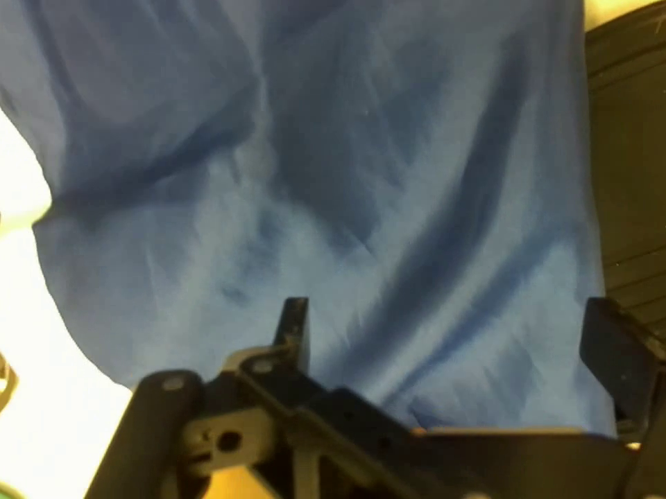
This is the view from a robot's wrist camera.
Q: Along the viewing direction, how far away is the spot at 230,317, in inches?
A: 8.9
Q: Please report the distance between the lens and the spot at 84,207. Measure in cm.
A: 20.1
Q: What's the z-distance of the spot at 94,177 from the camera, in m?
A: 0.205
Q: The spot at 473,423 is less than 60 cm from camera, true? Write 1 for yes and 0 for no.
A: 1
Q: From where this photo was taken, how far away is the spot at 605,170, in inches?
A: 9.3
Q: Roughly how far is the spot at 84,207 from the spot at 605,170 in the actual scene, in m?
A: 0.229
